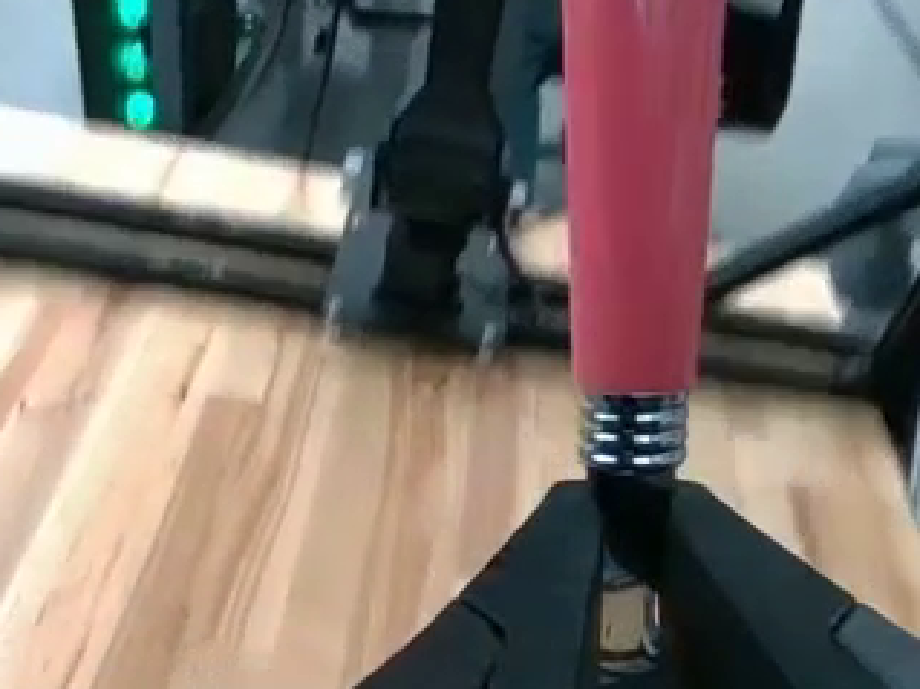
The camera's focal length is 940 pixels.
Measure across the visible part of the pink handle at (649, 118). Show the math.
Real size ≈ 1.4 cm
Edge pixels: (566, 118), (716, 118)
Apparent size = 716 − 566 = 150 px
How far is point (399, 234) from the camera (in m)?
0.65
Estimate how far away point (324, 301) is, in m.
0.66
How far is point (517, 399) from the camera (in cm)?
65.0
